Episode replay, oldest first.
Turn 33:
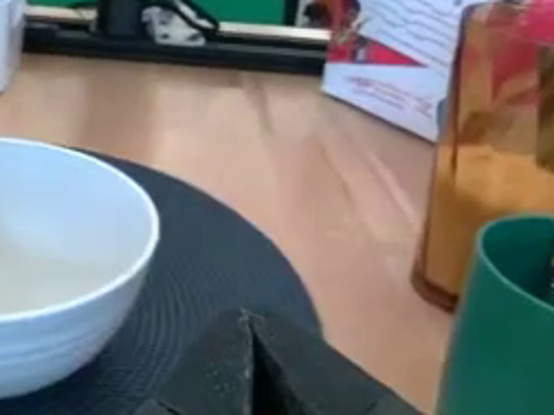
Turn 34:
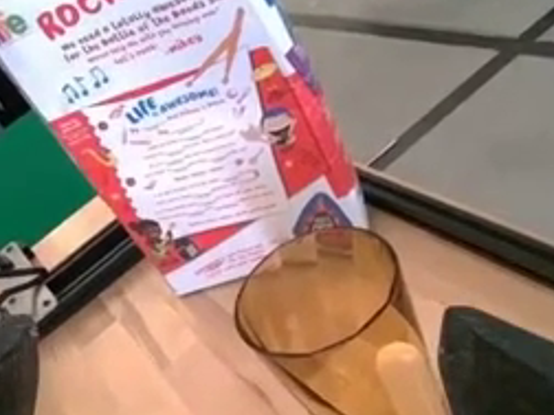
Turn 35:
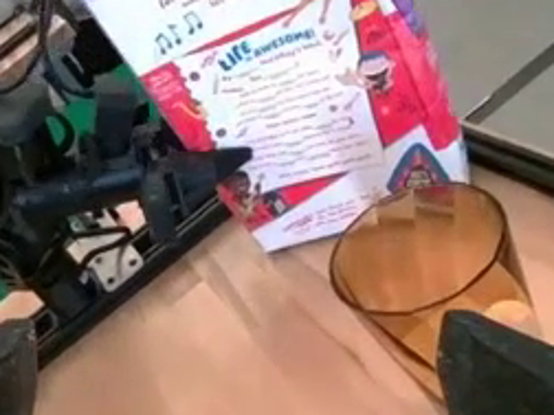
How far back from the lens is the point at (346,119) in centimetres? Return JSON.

{"estimate_cm": 56.7}

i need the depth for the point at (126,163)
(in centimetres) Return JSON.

{"estimate_cm": 59.1}

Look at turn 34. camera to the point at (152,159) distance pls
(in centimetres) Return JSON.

{"estimate_cm": 56.5}

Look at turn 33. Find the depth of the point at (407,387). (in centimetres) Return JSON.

{"estimate_cm": 35.7}

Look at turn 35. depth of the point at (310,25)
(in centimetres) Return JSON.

{"estimate_cm": 52.5}

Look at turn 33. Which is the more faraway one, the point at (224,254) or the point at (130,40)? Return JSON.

{"estimate": "point at (130,40)"}

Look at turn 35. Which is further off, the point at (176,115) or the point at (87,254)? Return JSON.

{"estimate": "point at (87,254)"}

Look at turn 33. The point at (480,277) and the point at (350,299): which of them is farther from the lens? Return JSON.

{"estimate": "point at (350,299)"}

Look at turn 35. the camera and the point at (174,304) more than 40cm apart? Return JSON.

{"estimate": true}

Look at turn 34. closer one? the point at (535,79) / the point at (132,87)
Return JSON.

{"estimate": "point at (132,87)"}

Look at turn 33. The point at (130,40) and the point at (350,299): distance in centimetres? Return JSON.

{"estimate_cm": 43.4}

